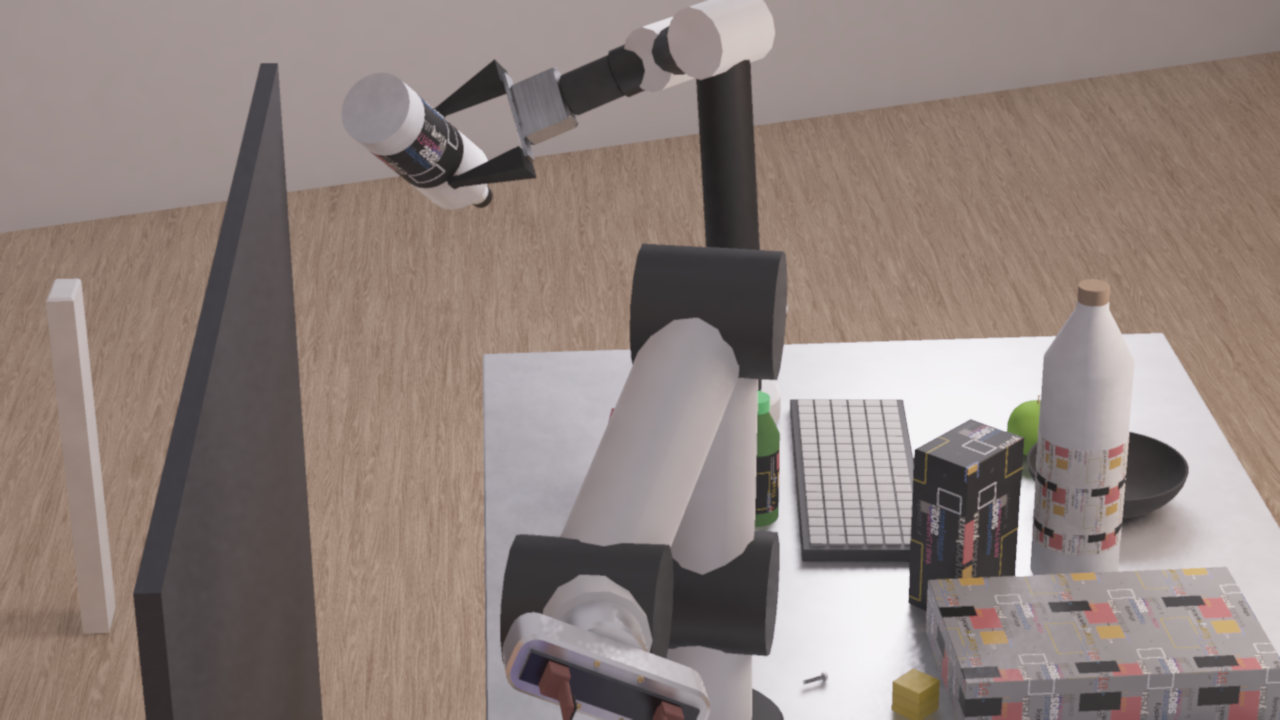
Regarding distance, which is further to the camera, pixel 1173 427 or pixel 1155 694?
pixel 1173 427

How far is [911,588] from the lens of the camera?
2525 millimetres

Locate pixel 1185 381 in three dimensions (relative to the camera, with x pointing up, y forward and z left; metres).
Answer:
(-0.025, 2.998, -0.636)

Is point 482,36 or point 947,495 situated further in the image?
point 482,36

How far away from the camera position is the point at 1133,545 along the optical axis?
8.662 ft

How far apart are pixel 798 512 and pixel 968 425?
0.255 metres

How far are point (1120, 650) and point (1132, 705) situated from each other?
54 millimetres

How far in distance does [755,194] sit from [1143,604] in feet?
2.170

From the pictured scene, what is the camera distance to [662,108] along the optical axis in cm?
567.2

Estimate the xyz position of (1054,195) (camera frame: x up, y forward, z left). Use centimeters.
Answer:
(34.3, 536.8, -86.5)

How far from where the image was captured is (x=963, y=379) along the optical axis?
9.867 ft

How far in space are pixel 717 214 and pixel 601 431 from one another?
286 mm

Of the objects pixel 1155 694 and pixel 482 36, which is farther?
pixel 482 36

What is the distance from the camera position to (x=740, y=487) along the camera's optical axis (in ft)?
7.094

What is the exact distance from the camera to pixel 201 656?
6.728ft

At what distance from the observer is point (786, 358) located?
120.65 inches

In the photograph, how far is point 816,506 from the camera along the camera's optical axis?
8.813 feet
